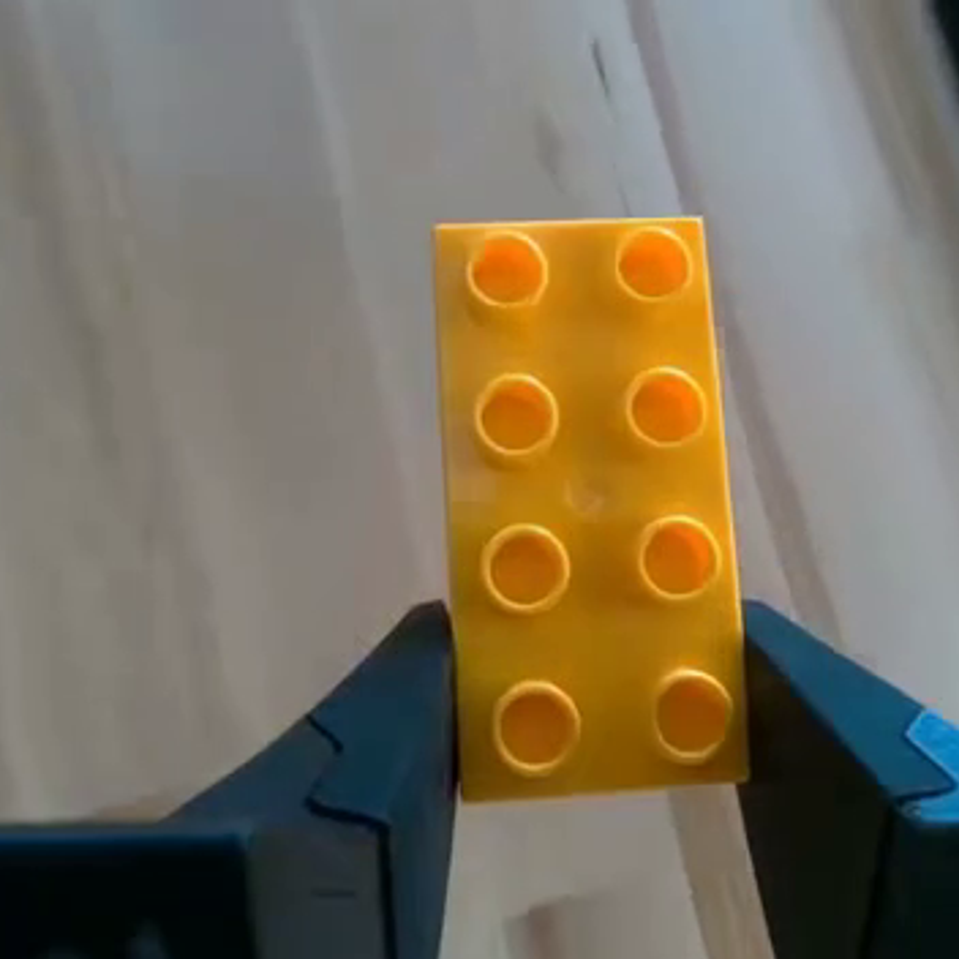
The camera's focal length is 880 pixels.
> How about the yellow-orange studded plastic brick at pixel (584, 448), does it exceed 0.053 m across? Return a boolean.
False
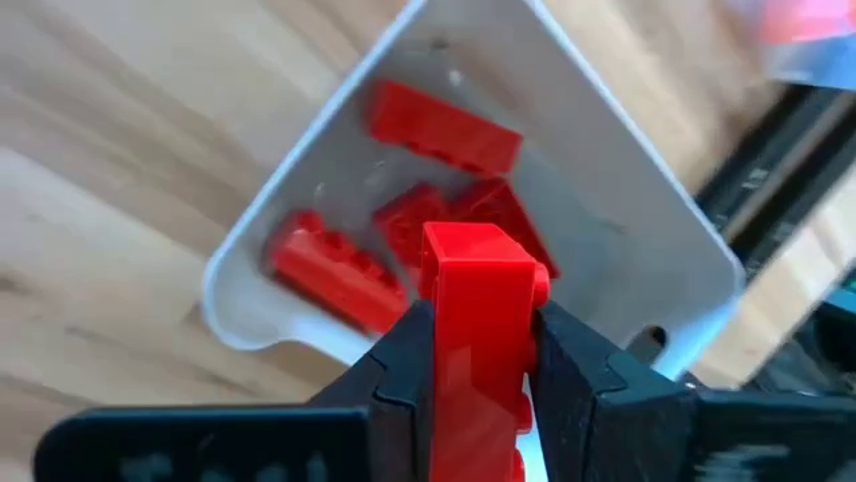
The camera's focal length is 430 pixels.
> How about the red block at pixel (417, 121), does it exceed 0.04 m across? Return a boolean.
False
